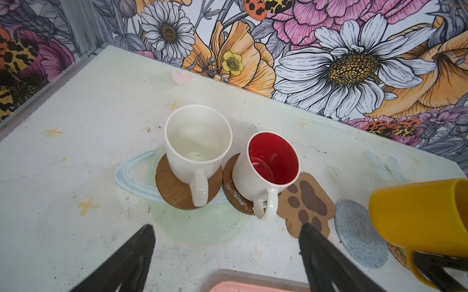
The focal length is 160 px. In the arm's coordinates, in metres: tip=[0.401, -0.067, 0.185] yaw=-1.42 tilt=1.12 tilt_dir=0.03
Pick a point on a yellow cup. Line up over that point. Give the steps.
Yellow cup: at (417, 212)
Spot straight below the gripper: (194, 257)
Offset right in the image ≈ 0.261 m
Offset up in the image ≈ 0.039 m
Image right, in the arm's axes = (cos(yaw), sin(yaw)) = (cos(-1.42), sin(-1.42)) = (0.150, -0.989)
Image up, in the arm's axes = (-sin(yaw), cos(yaw)) = (0.989, 0.150)
Move = offset right × image right + offset up × image up = 0.261 × (0.150, -0.989) + 0.039 × (0.989, 0.150) = (0.078, -0.252) m
Target = tip + move = (0.401, -0.067) + (0.078, -0.252) = (0.479, -0.319) m
Distance to move = √(0.078² + (-0.252)²) = 0.264 m
Already lined up (within 0.02 m)? 0.264 ≥ 0.02, so no
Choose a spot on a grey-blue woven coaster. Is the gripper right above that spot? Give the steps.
Grey-blue woven coaster: at (359, 235)
Spot straight below the gripper: (194, 257)
Offset right in the image ≈ 0.299 m
Offset up in the image ≈ 0.035 m
Image right, in the arm's axes = (cos(yaw), sin(yaw)) = (cos(-1.42), sin(-1.42)) = (0.150, -0.989)
Image up, in the arm's axes = (-sin(yaw), cos(yaw)) = (0.989, 0.150)
Move = offset right × image right + offset up × image up = 0.299 × (0.150, -0.989) + 0.035 × (0.989, 0.150) = (0.079, -0.290) m
Target = tip + move = (0.401, -0.067) + (0.079, -0.290) = (0.480, -0.357) m
Distance to move = √(0.079² + (-0.290)²) = 0.301 m
Lined up (within 0.02 m)? 0.301 ≥ 0.02, so no
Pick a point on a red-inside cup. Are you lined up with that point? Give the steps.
Red-inside cup: at (268, 164)
Spot straight below the gripper: (194, 257)
Offset right in the image ≈ 0.119 m
Offset up in the image ≈ 0.136 m
Image right, in the arm's axes = (cos(yaw), sin(yaw)) = (cos(-1.42), sin(-1.42)) = (0.150, -0.989)
Image up, in the arm's axes = (-sin(yaw), cos(yaw)) = (0.989, 0.150)
Move = offset right × image right + offset up × image up = 0.119 × (0.150, -0.989) + 0.136 × (0.989, 0.150) = (0.152, -0.097) m
Target = tip + move = (0.401, -0.067) + (0.152, -0.097) = (0.553, -0.164) m
Distance to move = √(0.152² + (-0.097)²) = 0.180 m
Lined up (within 0.02 m)? 0.180 ≥ 0.02, so no
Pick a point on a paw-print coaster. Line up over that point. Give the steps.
Paw-print coaster: at (306, 202)
Spot straight below the gripper: (194, 257)
Offset right in the image ≈ 0.200 m
Offset up in the image ≈ 0.083 m
Image right, in the arm's axes = (cos(yaw), sin(yaw)) = (cos(-1.42), sin(-1.42)) = (0.150, -0.989)
Image up, in the arm's axes = (-sin(yaw), cos(yaw)) = (0.989, 0.150)
Move = offset right × image right + offset up × image up = 0.200 × (0.150, -0.989) + 0.083 × (0.989, 0.150) = (0.112, -0.185) m
Target = tip + move = (0.401, -0.067) + (0.112, -0.185) = (0.513, -0.252) m
Distance to move = √(0.112² + (-0.185)²) = 0.216 m
Already lined up (within 0.02 m)? 0.216 ≥ 0.02, so no
